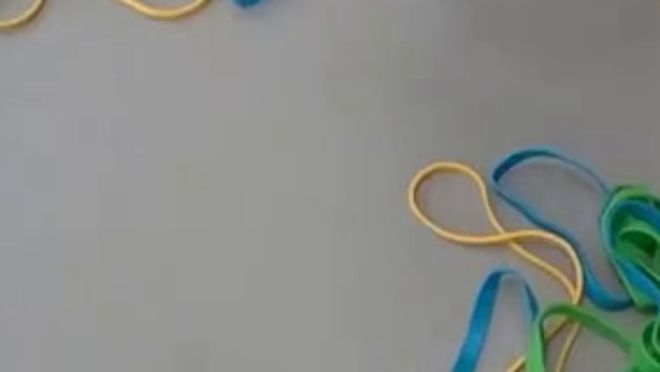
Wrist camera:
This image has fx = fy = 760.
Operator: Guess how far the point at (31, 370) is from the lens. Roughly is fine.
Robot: 271 mm
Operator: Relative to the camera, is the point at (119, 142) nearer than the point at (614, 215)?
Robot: Nope
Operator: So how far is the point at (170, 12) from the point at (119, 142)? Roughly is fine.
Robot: 74 mm
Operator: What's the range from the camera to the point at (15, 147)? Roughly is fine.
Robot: 335 mm
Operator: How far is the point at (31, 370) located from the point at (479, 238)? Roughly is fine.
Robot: 159 mm
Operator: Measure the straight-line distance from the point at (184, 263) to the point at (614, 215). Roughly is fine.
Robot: 155 mm
